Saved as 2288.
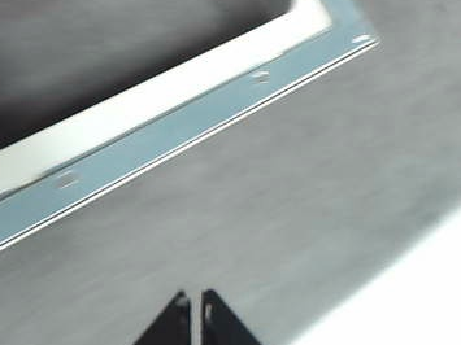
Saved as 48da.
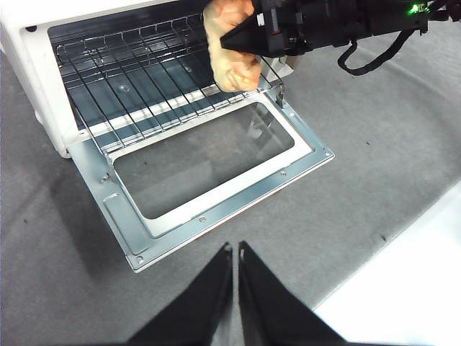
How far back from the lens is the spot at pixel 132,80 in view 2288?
I'd say 34.1 cm.

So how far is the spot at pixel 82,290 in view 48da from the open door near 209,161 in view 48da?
My estimate is 21.1 cm.

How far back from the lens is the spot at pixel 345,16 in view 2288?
35.9 cm, roughly.

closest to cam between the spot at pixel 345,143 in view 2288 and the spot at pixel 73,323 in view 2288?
It looks like the spot at pixel 73,323 in view 2288 is nearer.

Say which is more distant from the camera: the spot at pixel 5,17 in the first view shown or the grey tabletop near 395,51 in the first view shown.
The grey tabletop near 395,51 in the first view shown, by depth.

